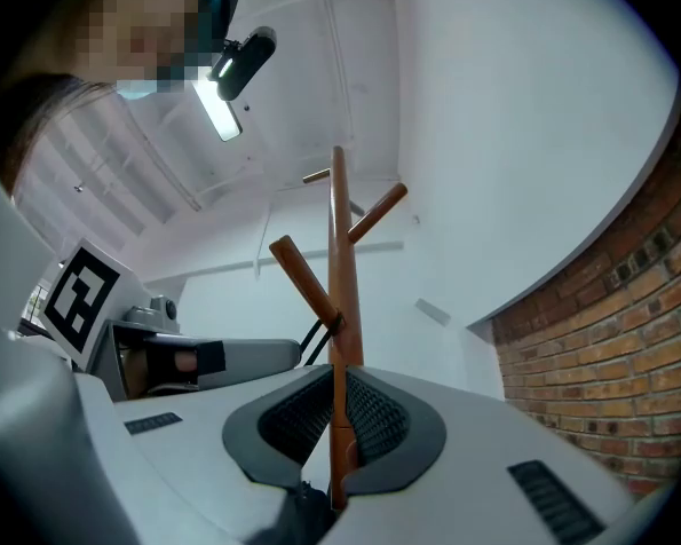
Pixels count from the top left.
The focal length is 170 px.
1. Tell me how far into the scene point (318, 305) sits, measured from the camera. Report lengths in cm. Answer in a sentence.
The z-distance from the camera to point (318, 305) is 13.1 cm.
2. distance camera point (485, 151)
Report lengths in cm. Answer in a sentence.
Point (485, 151) is at a depth of 47.3 cm.
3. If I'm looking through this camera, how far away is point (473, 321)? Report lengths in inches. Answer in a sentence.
Point (473, 321) lies at roughly 27.2 in from the camera.
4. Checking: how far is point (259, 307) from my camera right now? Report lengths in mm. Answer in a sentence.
In camera coordinates, point (259, 307) has a depth of 1202 mm.
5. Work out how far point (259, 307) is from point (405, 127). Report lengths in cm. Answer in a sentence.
In the real scene, point (259, 307) and point (405, 127) are separated by 191.5 cm, point to point.
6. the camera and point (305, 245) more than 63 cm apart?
Yes
